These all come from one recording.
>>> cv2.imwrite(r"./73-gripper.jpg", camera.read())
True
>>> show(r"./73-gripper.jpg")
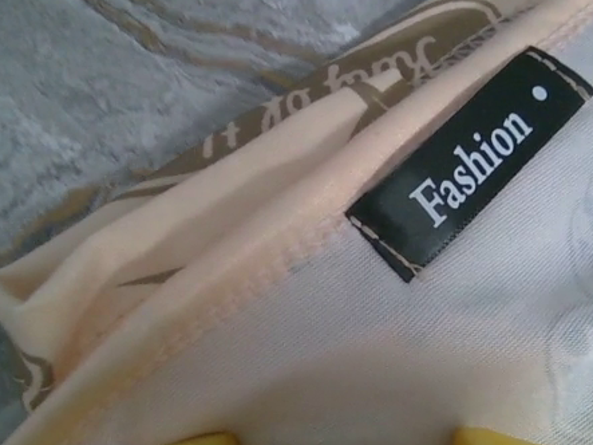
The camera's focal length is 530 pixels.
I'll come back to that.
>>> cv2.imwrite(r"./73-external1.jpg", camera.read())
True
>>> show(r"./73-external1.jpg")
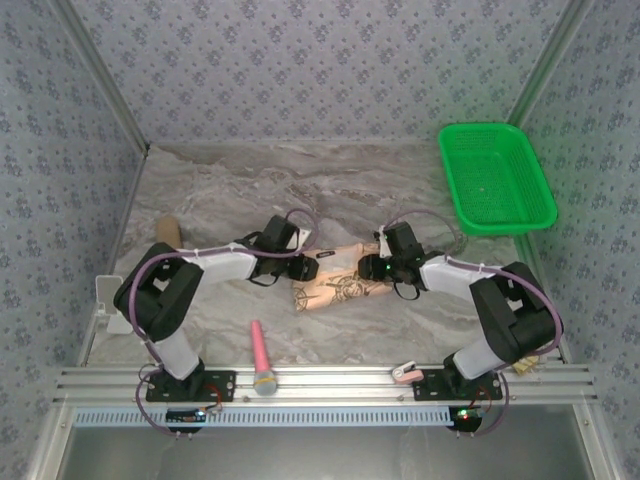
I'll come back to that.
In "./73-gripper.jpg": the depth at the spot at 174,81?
roughly 10.1 centimeters
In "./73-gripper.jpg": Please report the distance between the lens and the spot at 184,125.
roughly 10.1 centimeters
